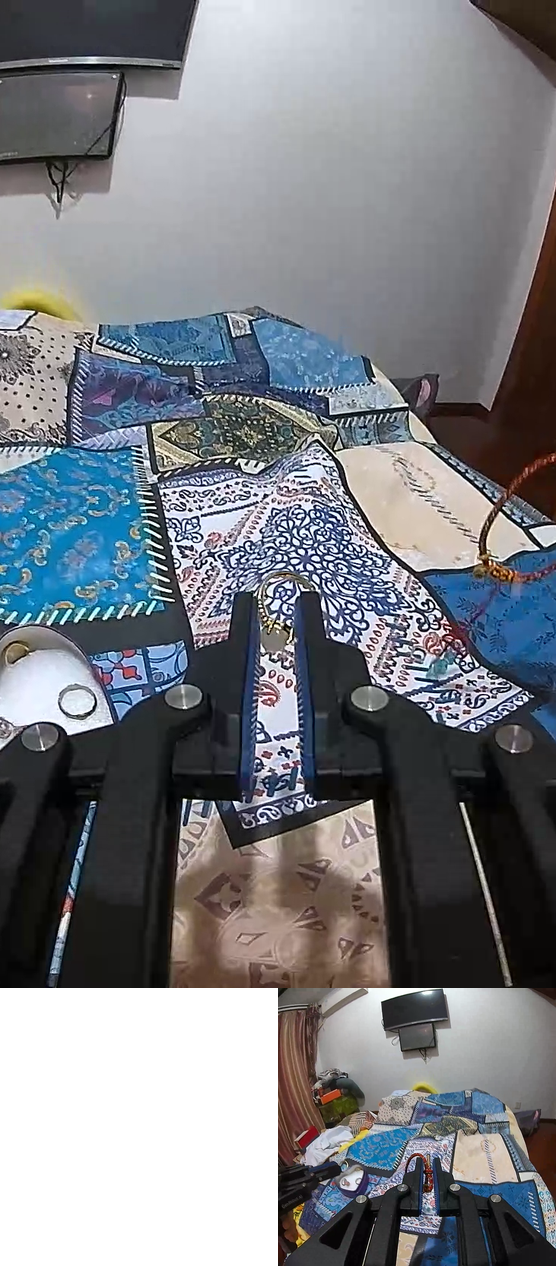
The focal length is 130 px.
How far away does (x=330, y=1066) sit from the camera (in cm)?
165.1

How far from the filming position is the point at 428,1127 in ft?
1.83

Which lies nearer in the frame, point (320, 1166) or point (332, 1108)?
point (320, 1166)

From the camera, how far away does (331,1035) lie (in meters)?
1.38

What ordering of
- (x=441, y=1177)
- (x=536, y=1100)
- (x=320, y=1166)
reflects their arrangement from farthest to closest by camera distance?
(x=536, y=1100) > (x=320, y=1166) > (x=441, y=1177)

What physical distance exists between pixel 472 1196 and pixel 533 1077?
1.85 metres

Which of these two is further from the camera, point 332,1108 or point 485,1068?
point 332,1108

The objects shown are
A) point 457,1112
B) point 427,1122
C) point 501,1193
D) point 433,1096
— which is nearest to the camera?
point 501,1193

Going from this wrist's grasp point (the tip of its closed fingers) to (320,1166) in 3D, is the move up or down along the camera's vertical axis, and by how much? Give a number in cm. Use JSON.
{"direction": "down", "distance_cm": 1.9}

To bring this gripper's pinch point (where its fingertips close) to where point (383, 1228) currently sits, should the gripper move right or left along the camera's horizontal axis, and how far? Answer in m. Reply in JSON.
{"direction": "left", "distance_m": 0.026}

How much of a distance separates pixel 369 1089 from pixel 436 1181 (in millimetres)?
1862

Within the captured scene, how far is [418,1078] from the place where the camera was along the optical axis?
4.958ft

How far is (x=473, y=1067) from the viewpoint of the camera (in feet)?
4.21

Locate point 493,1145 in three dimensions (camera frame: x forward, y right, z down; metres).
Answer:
(0.355, 0.234, 0.057)

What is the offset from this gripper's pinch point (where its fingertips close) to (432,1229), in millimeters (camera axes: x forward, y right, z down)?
(28, 12, 117)

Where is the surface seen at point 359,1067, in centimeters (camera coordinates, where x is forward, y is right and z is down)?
(158.2, -80.7, -82.8)

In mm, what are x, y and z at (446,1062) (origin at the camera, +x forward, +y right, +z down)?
(1333, 320, -729)

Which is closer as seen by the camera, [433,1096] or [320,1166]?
[320,1166]

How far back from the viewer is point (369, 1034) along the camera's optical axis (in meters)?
1.31

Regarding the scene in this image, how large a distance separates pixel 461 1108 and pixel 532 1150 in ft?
3.32

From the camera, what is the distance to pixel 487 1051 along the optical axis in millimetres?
1130

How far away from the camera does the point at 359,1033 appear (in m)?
1.33

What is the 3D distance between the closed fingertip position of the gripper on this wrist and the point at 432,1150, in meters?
0.22

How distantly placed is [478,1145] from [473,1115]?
32.3 centimetres

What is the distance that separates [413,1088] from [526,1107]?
4.985ft

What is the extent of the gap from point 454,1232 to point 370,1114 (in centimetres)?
114.5

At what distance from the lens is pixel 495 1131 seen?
52.9 cm
